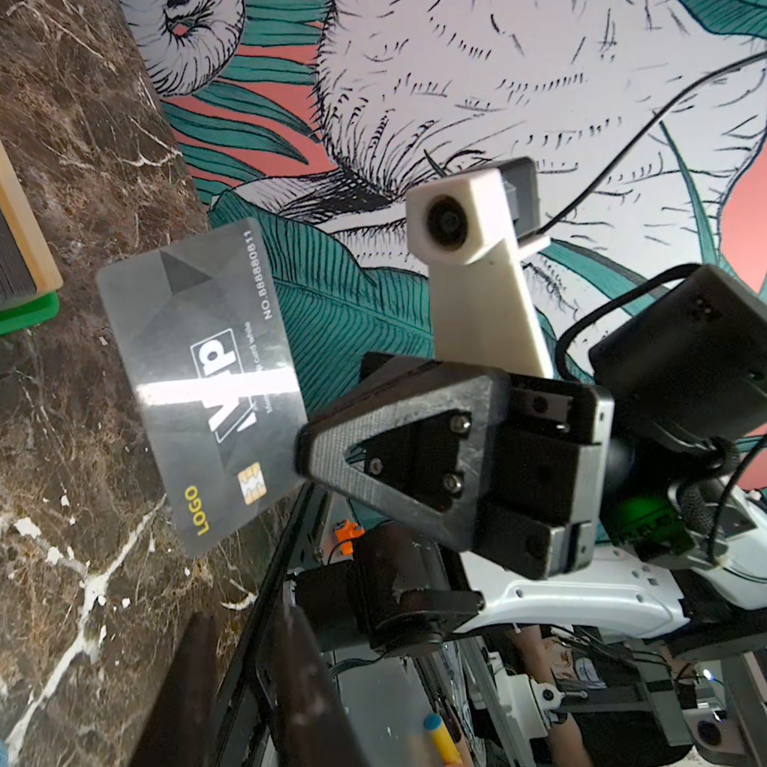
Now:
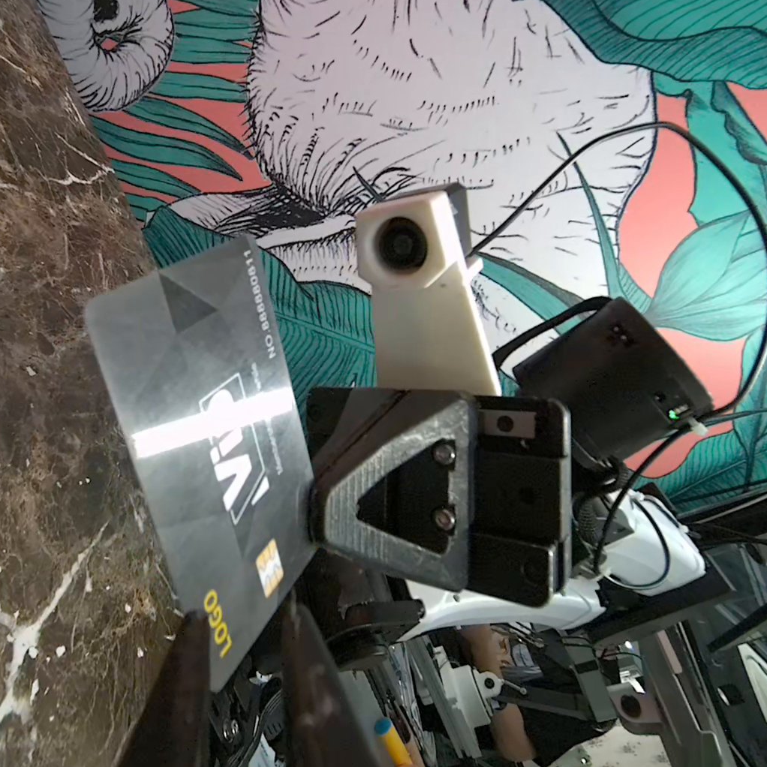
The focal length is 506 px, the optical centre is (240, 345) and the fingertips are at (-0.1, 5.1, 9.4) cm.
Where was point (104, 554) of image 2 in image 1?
[166, 519]
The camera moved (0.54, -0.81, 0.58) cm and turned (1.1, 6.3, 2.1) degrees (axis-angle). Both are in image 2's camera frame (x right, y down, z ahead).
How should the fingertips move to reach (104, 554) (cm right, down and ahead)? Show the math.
In image 1: (166, 519)
Lens distortion: small
With the camera's turn undone = (166, 519) rotated by (-1.1, -6.3, -2.1) degrees = (114, 538)
Disparity in y = 538 - 554 = -16 px
Pixels from centre = 538 - 345 = 193 px
Depth = (focal length * move down - pixels from centre * move ahead) / disparity = (506 * (-0.81) - 193 * 0.58) / (-16) = (-409.86 - 111.94) / (-16) = -521.8 / (-16) = 32.6 cm
Right of the camera ≈ -8.8 cm
Down from the camera ≈ 12.6 cm
Offset = (right, down, depth) - fingertips = (-8.8, 12.6, 32.6) - (-0.1, 5.1, 9.4) = (-8.7, 7.5, 23.2) cm
Is that point where the fingertips would close? no
